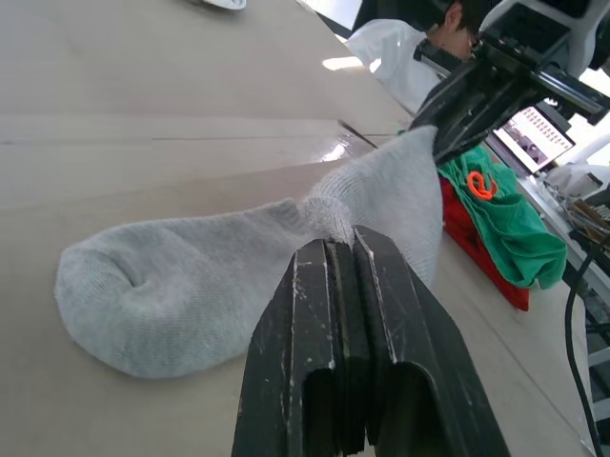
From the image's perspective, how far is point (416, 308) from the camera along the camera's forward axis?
0.064 meters

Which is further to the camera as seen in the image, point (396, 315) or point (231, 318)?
point (231, 318)

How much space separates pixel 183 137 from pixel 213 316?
142 millimetres

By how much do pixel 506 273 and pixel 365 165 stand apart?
35.4cm

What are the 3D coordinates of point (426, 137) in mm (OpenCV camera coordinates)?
(55, -39, 169)

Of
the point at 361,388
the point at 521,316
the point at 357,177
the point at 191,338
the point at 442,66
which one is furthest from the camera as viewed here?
the point at 521,316

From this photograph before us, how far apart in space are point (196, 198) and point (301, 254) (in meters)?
0.166

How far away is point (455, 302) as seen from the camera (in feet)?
1.085

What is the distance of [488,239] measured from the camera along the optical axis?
42.7 cm

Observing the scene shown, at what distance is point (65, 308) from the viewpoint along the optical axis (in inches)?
5.71

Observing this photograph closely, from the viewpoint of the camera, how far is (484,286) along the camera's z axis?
38.8 centimetres

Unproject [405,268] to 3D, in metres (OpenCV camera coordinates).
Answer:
(0.019, 0.009, 0.072)

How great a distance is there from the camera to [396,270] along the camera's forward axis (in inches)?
2.78

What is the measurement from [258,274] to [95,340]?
8.8 cm

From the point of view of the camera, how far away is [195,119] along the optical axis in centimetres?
28.8

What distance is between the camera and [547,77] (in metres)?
0.186

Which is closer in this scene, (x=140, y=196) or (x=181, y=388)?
(x=181, y=388)

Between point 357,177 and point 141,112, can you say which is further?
point 141,112

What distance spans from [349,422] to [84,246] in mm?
151

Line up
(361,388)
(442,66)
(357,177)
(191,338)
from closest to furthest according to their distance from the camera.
(361,388)
(357,177)
(191,338)
(442,66)

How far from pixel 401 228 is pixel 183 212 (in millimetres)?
133

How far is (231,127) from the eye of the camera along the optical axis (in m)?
0.309

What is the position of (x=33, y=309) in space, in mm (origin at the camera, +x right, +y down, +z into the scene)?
(-101, 33, 140)
